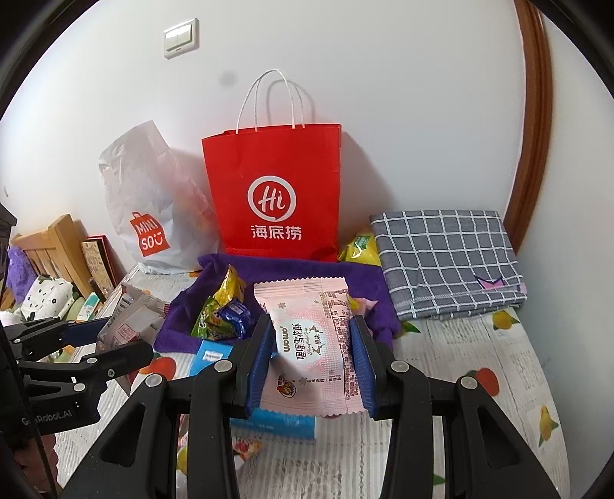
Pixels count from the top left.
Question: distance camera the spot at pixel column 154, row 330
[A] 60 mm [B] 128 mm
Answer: B

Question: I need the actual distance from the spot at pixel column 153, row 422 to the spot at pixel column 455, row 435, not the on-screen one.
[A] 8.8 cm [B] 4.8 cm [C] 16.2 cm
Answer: A

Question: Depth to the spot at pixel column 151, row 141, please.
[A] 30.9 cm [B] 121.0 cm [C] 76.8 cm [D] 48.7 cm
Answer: A

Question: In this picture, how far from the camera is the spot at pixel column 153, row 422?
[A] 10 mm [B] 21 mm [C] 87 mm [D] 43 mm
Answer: D

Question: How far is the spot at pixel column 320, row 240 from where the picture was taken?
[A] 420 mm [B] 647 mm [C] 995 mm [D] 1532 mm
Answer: A

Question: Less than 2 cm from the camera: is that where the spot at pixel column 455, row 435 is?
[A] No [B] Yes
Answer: A

